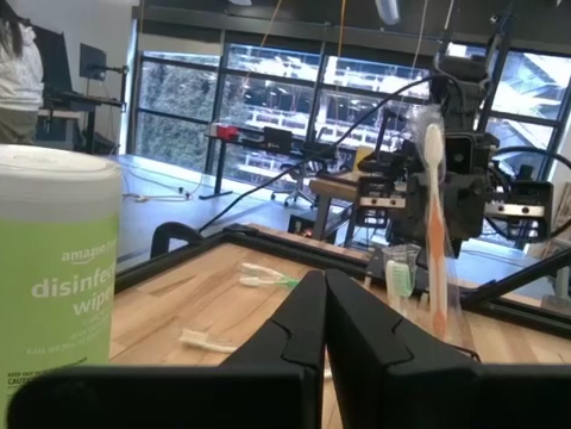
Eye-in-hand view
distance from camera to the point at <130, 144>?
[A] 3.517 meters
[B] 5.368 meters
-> [B]
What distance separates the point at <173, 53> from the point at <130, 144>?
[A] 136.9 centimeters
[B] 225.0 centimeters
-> [A]
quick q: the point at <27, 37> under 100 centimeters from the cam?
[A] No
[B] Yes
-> [A]
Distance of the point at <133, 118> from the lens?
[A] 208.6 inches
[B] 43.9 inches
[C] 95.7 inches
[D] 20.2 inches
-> [A]
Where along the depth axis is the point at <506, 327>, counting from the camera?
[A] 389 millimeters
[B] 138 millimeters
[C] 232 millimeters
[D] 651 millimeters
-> [D]
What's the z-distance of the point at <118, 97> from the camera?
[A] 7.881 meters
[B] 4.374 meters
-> [B]
